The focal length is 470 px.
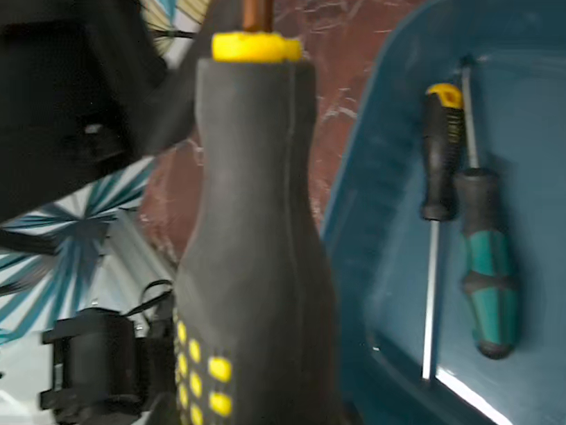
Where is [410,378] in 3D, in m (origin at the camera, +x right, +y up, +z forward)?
(0.082, -0.098, 0.322)

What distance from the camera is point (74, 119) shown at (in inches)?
5.42

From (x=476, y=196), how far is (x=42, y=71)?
0.242m

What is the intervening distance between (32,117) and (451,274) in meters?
0.265

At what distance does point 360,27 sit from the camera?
40.6 cm

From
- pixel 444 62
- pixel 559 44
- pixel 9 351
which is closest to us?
pixel 559 44

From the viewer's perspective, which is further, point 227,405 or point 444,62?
point 444,62

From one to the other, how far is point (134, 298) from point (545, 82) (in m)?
0.533

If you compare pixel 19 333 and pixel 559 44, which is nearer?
pixel 559 44

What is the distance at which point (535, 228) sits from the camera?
280mm

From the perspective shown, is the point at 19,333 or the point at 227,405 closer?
the point at 227,405

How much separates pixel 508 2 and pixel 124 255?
1.882 ft

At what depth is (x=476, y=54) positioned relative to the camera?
312 millimetres

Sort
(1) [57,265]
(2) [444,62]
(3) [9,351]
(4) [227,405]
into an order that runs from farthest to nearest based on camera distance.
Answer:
(1) [57,265] > (3) [9,351] > (2) [444,62] > (4) [227,405]

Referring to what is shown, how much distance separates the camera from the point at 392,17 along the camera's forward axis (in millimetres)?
381

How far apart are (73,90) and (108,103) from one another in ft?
0.041

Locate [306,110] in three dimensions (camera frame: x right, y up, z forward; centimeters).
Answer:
(0.3, 1.4, 6.6)

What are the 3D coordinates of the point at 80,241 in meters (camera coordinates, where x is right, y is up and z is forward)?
(-0.312, -0.038, 0.713)

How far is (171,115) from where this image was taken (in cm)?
13.8

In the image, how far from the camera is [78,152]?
137 mm

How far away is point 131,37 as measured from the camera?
138 mm

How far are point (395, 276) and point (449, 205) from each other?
65 millimetres

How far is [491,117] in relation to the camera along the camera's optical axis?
30.5 centimetres
